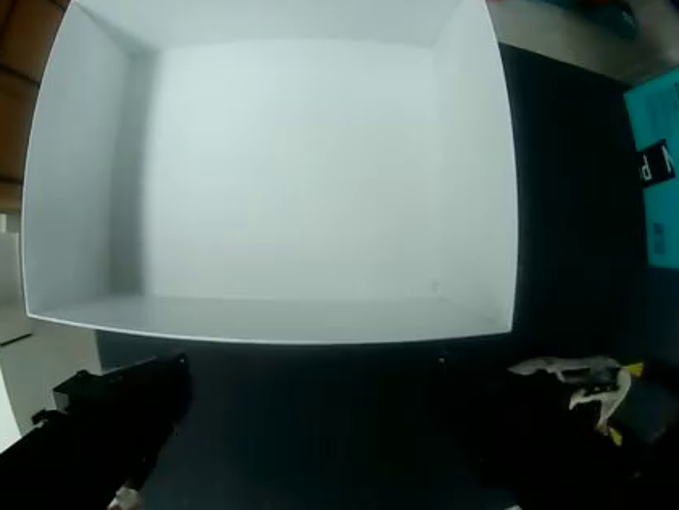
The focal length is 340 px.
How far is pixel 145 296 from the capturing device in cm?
32.7

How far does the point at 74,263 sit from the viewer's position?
0.256 meters

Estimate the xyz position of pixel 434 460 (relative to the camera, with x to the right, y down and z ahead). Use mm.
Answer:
(127, 264, 370)

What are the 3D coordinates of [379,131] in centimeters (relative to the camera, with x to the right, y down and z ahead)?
(4.4, -12.9, 34.1)

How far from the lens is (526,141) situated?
35.9 cm

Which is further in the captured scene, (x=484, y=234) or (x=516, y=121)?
(x=516, y=121)

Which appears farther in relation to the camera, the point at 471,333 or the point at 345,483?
the point at 345,483

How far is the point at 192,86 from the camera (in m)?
0.320

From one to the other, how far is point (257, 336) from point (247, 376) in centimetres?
15.7

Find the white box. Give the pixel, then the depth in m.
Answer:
(300, 167), 0.336 m

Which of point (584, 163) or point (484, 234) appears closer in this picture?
point (484, 234)

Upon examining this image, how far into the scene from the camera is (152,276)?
1.078 feet

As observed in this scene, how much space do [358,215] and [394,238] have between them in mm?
44

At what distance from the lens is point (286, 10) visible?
26.9 cm

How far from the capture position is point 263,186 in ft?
1.096

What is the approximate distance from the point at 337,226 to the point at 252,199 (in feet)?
0.299

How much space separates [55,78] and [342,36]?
0.300 meters

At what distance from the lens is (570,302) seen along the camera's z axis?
1.229 ft
